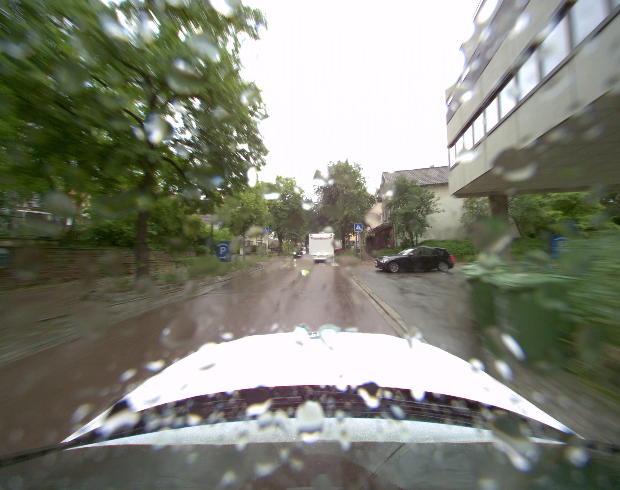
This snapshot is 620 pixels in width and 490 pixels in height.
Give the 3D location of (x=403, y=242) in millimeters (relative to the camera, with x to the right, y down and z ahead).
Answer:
(8951, -108, 23190)

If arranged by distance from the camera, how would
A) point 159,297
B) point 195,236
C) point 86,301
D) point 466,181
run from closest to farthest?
1. point 86,301
2. point 159,297
3. point 466,181
4. point 195,236

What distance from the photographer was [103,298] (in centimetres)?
653

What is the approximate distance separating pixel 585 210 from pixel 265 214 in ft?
90.5

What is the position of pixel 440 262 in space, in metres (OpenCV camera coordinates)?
(6.91, 1.02, 12.65)

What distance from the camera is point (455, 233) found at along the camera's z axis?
2505 cm

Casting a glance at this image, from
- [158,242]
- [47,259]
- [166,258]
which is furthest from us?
[158,242]

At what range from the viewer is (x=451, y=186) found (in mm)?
16635

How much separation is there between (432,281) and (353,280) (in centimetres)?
313

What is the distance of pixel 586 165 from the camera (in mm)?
11580

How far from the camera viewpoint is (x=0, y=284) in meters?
7.54

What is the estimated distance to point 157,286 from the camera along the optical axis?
25.8ft

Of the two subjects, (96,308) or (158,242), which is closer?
(96,308)

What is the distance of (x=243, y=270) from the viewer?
14.0 meters

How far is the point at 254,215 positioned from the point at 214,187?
234 inches

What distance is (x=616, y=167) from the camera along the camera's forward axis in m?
11.9

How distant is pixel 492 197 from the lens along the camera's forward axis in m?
16.0

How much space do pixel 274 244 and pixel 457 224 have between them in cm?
4125

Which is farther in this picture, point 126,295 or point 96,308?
point 126,295

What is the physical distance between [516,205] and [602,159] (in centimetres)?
1133

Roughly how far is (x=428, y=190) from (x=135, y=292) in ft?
72.7

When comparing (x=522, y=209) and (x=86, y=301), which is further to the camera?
(x=522, y=209)

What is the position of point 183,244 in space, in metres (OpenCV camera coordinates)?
(-10.81, 0.08, 19.13)
